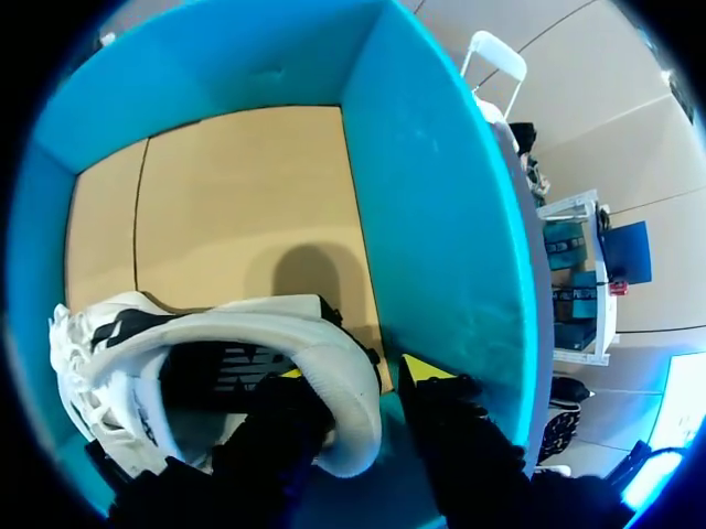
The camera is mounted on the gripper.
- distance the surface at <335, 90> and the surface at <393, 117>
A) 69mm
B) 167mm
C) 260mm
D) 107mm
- D) 107mm
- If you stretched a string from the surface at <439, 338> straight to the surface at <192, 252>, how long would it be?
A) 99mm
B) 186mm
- B) 186mm
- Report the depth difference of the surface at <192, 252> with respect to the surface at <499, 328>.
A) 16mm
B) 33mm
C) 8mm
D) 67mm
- D) 67mm
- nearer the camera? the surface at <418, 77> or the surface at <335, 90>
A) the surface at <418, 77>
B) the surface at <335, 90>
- A) the surface at <418, 77>
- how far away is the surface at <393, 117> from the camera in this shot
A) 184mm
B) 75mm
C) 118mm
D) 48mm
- C) 118mm
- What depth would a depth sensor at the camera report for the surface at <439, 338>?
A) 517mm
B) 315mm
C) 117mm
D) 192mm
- C) 117mm
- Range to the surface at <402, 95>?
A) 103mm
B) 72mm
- A) 103mm
